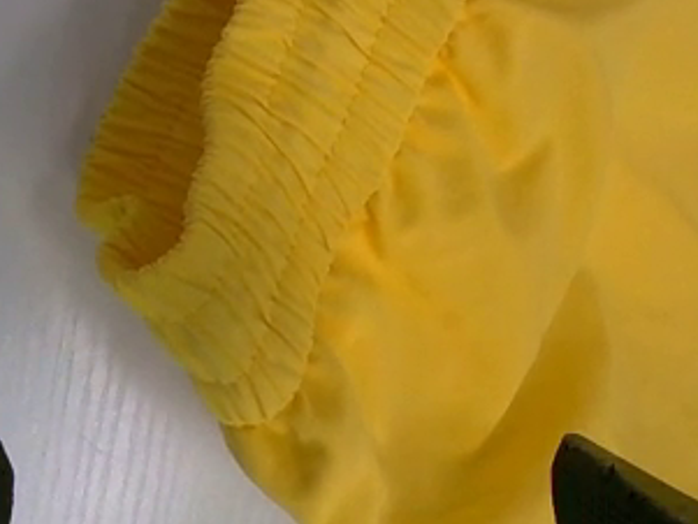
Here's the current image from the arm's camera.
- What distance is the spot at pixel (541, 184) from the camera at?
a) 22.3 centimetres
b) 38.6 centimetres
- a)
- The spot at pixel (40, 82) nearer to the lens than the spot at pixel (163, 471)?
a) Yes
b) No
- a)
- Of the spot at pixel (416, 212) and the spot at pixel (611, 293), which has the smaller depth?
a) the spot at pixel (416, 212)
b) the spot at pixel (611, 293)
- a)
- The spot at pixel (200, 140) is how far from the camera?
a) 65.8 centimetres
b) 19.1 centimetres
c) 35.4 centimetres
- b)
- Given 10 centimetres, is the spot at pixel (636, 79) nearer the camera than that?
a) Yes
b) No
- b)
